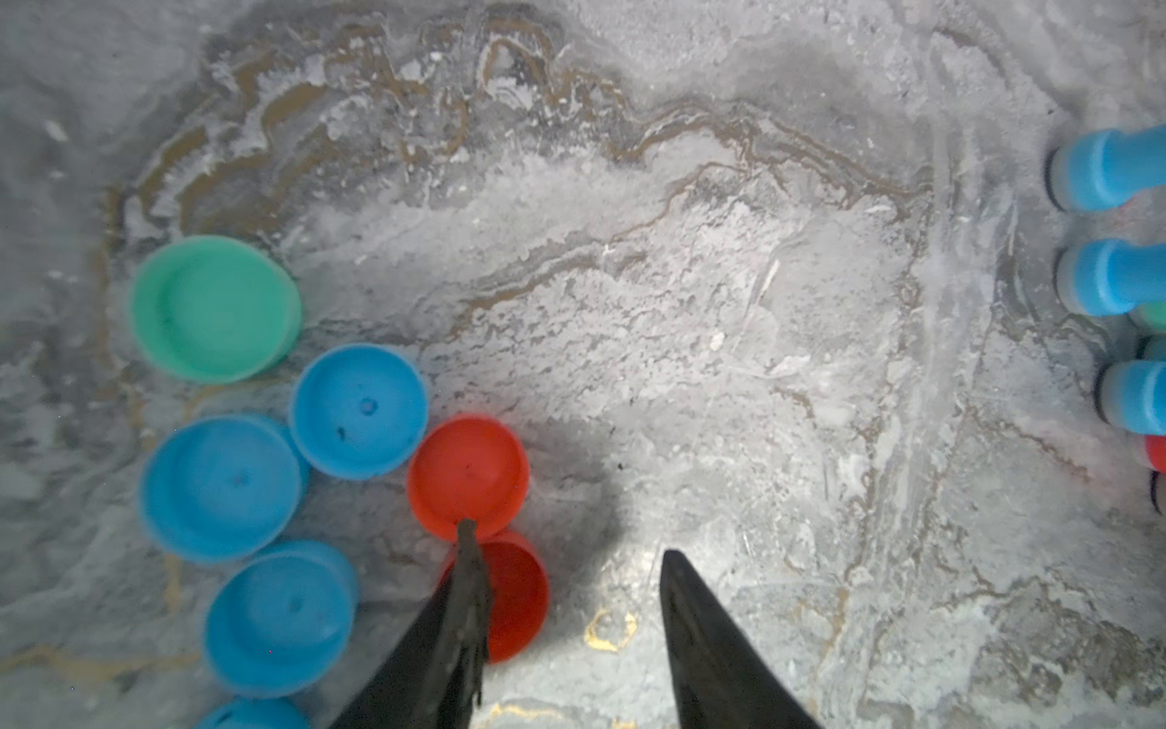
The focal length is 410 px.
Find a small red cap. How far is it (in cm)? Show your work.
Pixel: (467, 479)
Opposite edges: (426, 437), (510, 521)
Span in the image = sqrt((510 - 426)**2 + (521 - 437)**2) = 119 px
True span ~ 2.6 cm
Distance = focal length * true span / span in the image = 410 * 2.6 / 119 = 9.0 cm
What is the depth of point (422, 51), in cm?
9.5
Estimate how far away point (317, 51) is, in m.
0.090
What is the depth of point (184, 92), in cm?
8.3
